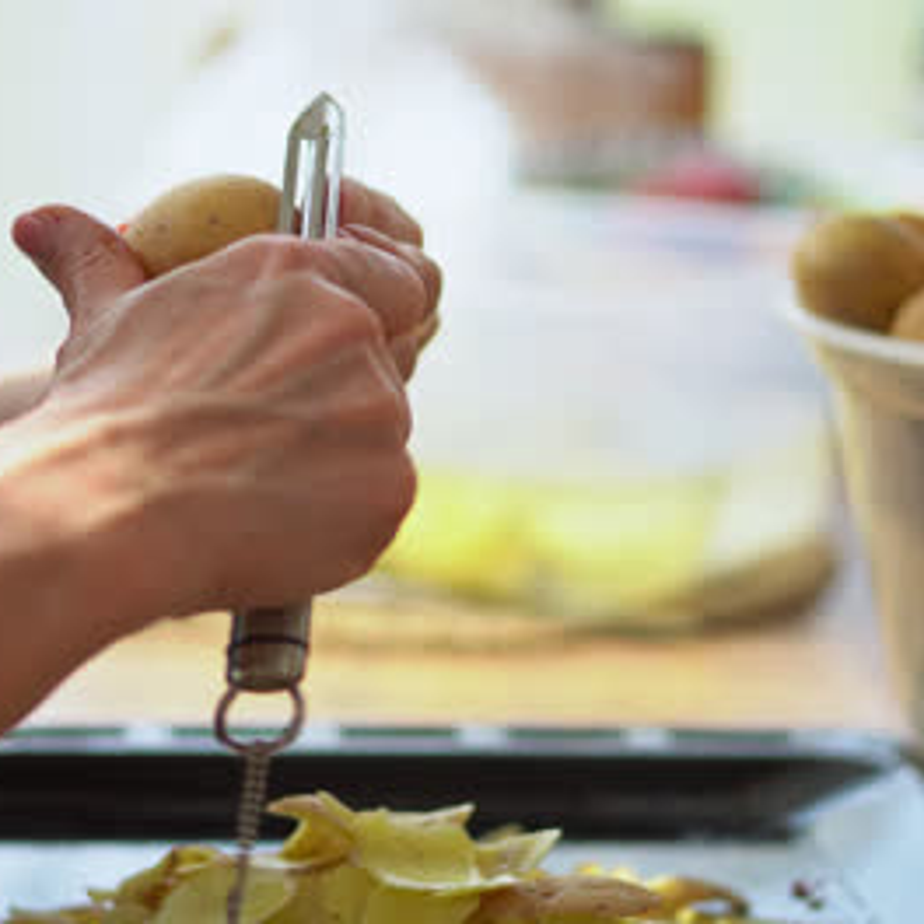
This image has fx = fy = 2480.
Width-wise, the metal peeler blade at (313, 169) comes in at 0.6 inches.
